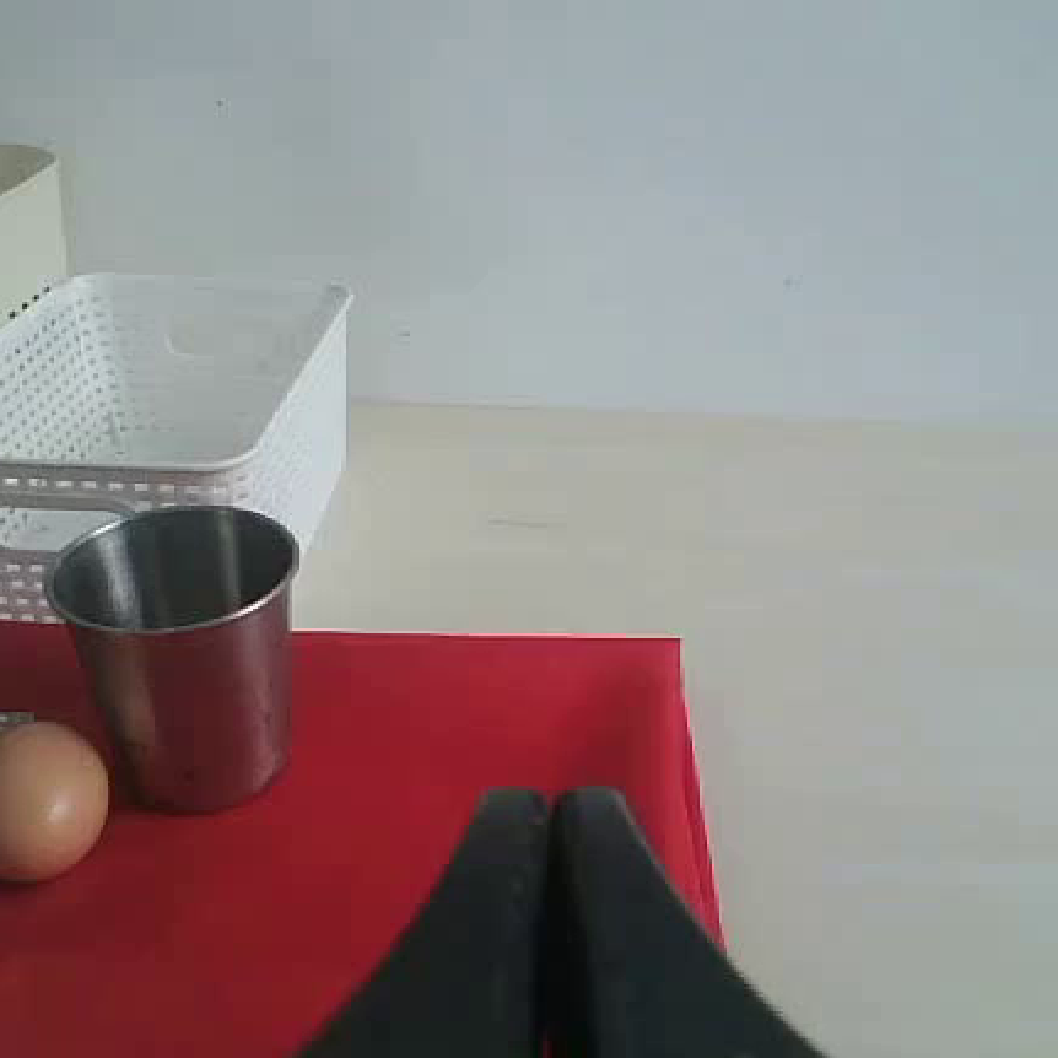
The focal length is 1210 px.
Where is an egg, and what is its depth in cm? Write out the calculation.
Location: (38, 796)
Opposite edges: (34, 722), (34, 880)
Apparent span = 880 - 722 = 158 px
True span ≈ 4.9 cm
Depth = focal length × true span / apparent span = 1210 × 4.9 / 158 = 37.5 cm
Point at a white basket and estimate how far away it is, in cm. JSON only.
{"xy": [136, 393], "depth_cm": 64.3}
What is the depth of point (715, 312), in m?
0.666
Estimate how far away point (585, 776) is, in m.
0.411
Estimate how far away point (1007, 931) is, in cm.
37.0
